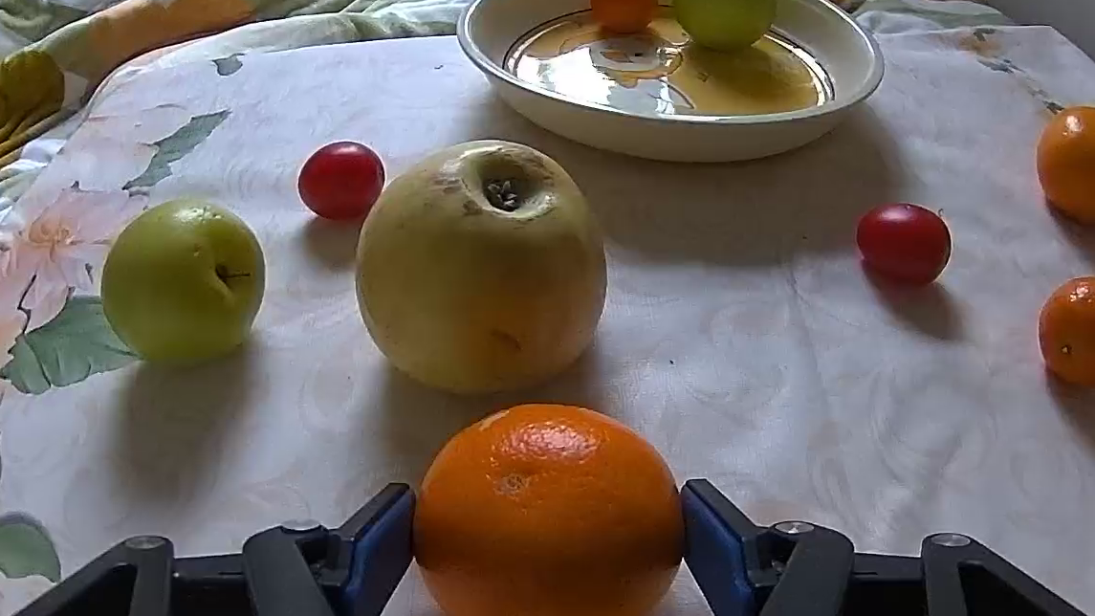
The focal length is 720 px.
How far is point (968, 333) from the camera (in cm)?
21.1
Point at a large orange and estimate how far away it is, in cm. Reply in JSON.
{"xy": [547, 529], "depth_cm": 11.7}
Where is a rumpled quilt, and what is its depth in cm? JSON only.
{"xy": [68, 32], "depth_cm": 71.5}
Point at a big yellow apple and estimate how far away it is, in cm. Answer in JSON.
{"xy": [479, 265], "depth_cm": 16.6}
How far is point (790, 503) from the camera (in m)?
0.17
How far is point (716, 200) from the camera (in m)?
0.26
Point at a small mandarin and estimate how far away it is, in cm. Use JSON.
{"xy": [624, 1], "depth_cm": 33.0}
